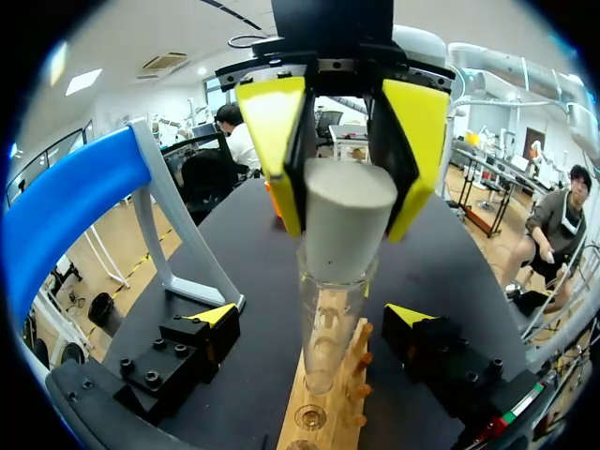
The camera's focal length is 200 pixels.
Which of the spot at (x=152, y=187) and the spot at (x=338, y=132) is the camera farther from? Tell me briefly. The more distant is the spot at (x=338, y=132).
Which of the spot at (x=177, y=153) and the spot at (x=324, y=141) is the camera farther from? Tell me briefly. The more distant is the spot at (x=324, y=141).
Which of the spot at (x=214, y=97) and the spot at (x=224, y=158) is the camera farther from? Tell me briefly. The more distant is the spot at (x=214, y=97).
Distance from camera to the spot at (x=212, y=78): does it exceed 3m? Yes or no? yes
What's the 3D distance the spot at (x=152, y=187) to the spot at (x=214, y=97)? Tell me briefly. Somewhere around 6.49m.
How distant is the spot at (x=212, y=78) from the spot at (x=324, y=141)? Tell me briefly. Looks like 4.71m.
